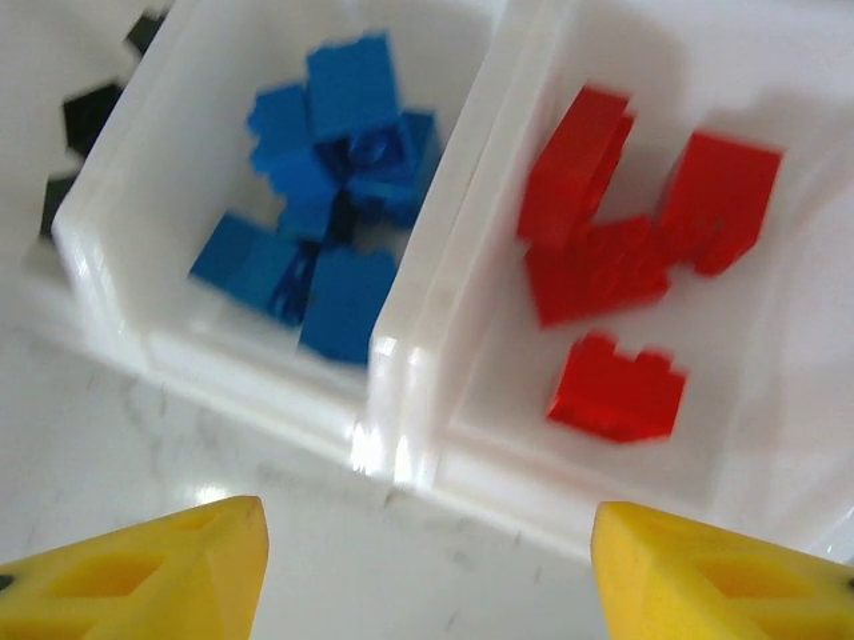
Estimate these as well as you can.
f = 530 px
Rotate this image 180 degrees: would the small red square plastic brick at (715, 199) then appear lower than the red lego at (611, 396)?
yes
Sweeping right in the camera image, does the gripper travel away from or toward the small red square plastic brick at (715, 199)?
toward
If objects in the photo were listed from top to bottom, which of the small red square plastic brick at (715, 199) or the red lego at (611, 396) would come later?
the red lego
